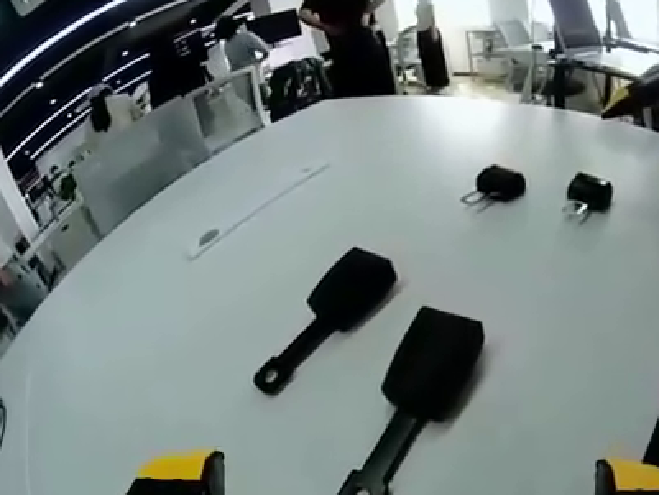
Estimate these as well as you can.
Operator: Estimate the camera's range to pixel column 401, row 489.
Robot: ~17.4cm
Operator: How far is pixel column 626, row 311 from where the picture was taken?
Robot: ~20.2cm
Operator: How much distance lies between pixel column 401, row 489 and pixel column 585, row 254, point to point?
Robot: ~26.7cm
Operator: Find out if pixel column 255, row 204 is farther than 100cm from the camera
Yes or no?
Robot: no
Operator: Which of these is closer to the viewer: pixel column 638, row 84 or pixel column 211, row 106?
Robot: pixel column 638, row 84
Operator: distance camera pixel column 585, row 254
Robot: ~26.5cm
